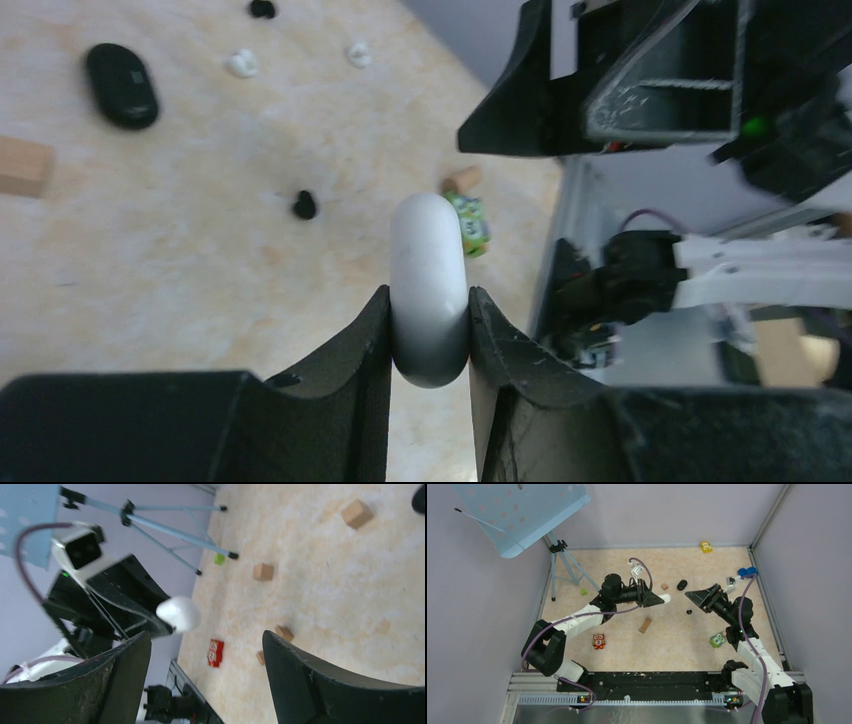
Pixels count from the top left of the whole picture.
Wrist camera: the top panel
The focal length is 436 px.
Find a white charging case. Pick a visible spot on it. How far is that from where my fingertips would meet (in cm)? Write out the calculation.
Where the fingertips would meet: pixel (432, 298), depth ≈ 14.9 cm
White charging case: pixel (428, 241), depth ≈ 13.2 cm
Ahead = object depth − fingertip depth = 13.2 − 14.9 = -1.7 cm
Right of the fingertips ≈ -0.1 cm
Down from the fingertips ≈ -1.9 cm
Distance = √(ahead² + right² + down²) = √((-1.7)² + (-0.1)² + (-1.9)²) = 2.6 cm
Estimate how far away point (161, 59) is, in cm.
35.2
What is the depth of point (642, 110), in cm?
18.0
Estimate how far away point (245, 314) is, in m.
0.318
